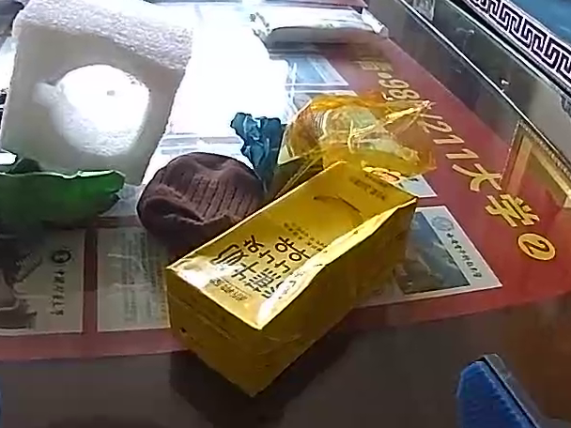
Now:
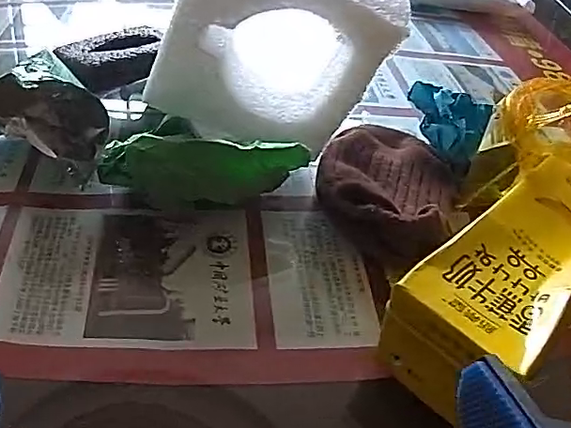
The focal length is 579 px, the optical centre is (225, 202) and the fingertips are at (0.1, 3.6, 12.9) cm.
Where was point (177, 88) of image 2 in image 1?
[20, 135]
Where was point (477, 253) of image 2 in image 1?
[246, 243]
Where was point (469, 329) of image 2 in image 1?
[223, 299]
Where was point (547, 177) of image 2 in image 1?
[329, 179]
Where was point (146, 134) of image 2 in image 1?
out of view
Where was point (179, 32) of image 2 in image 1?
[17, 90]
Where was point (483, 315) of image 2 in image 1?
[238, 288]
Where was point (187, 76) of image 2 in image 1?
[26, 125]
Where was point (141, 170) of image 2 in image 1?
out of view
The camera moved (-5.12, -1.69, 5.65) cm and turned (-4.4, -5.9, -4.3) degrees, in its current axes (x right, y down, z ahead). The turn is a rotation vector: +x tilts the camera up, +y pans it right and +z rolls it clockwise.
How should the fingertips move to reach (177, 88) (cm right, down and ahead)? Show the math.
In image 1: (20, 135)
Lens distortion: too large to triangulate
Depth ≈ 23.0 cm
Right of the camera = (x − centre x) × depth ÷ focal length = (177 − 225) × 23.0 ÷ 579 = -1.9 cm
Down from the camera = (y − centre y) × depth ÷ focal length = (88 − 202) × 23.0 ÷ 579 = -4.5 cm
Offset = (right, down, depth) − fingertips = (-1.9, -4.5, 23.0) − (0.1, 3.6, 12.9) = (-2.0, -8.1, 10.1) cm
Between the fingers? no
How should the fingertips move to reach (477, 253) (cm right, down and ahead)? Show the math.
In image 1: (246, 243)
Lens distortion: too large to triangulate
Depth ≈ 17.9 cm
Right of the camera ≈ 8.4 cm
Down from the camera ≈ 1.7 cm
Offset = (right, down, depth) − fingertips = (8.4, 1.7, 17.9) − (0.1, 3.6, 12.9) = (8.3, -1.9, 5.0) cm
Between the fingers? no
